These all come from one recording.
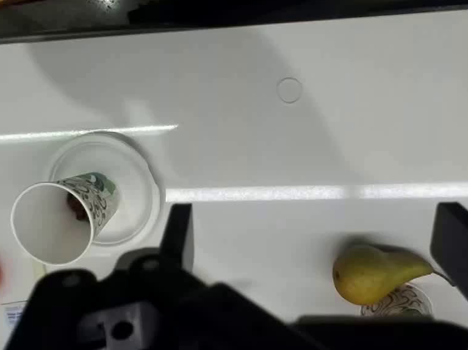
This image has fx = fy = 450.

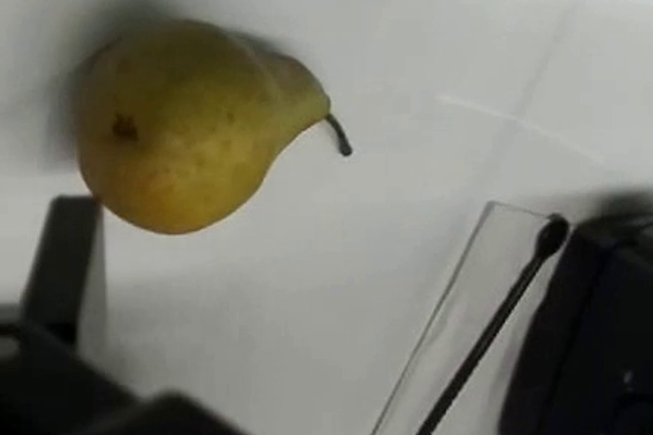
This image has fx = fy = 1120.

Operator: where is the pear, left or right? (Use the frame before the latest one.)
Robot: right
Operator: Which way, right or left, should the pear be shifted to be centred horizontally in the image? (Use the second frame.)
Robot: right
